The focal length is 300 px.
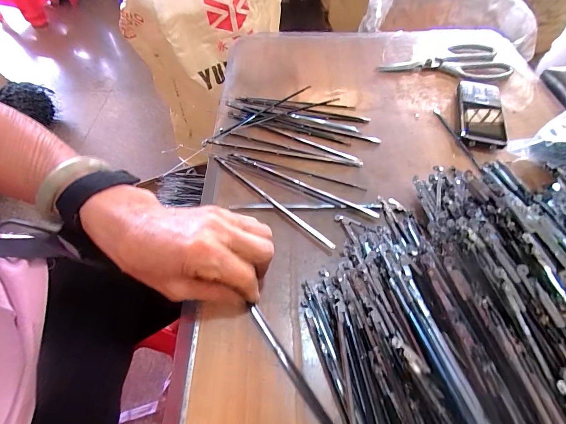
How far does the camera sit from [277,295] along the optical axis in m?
0.28

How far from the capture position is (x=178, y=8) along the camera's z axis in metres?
0.62

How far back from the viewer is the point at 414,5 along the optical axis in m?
0.80

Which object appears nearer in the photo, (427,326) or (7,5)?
(427,326)

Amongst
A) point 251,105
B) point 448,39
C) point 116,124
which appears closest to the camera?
point 251,105

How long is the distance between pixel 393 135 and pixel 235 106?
21.3 centimetres

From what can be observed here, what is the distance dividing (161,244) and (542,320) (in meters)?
0.25

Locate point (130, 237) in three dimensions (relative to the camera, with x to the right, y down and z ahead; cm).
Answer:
(-11.5, 1.9, 22.7)

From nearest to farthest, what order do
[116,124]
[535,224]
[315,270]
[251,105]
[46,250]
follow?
[535,224]
[315,270]
[46,250]
[251,105]
[116,124]

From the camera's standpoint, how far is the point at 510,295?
195 millimetres

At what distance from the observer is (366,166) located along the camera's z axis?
0.36 metres

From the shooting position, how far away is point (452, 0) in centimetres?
79.1

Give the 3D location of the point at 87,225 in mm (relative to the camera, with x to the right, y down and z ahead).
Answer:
(-154, 10, 237)

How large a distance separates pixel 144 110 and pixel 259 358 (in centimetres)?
140.2

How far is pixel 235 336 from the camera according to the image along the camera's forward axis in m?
0.26

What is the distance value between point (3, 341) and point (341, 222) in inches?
12.71

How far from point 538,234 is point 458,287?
0.07 metres

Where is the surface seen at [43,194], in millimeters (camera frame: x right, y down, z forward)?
(-194, -14, 241)

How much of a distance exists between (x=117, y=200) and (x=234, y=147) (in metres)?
0.17

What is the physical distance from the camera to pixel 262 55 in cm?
50.6

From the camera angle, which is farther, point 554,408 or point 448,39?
point 448,39

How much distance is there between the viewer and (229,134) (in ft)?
1.27

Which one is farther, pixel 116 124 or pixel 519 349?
pixel 116 124
